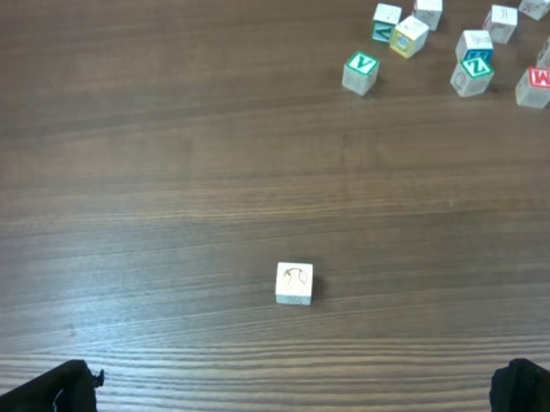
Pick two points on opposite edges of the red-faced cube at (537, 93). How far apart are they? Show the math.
Physical size ≈ 4.3 cm
Opposite edges: (537, 68), (537, 108)
Size in pixels = 108 − 68 = 40 px
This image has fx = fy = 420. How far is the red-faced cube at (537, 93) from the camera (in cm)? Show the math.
Depth = focal length × physical size / size in pixels = 420 × 4.3 / 40 = 45.1 cm
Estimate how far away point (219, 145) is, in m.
0.453
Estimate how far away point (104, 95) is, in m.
0.484
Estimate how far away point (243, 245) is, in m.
0.404
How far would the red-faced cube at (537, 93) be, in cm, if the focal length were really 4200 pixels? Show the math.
Depth = focal length × physical size / size in pixels = 4200 × 4.3 / 40 = 451.5 cm
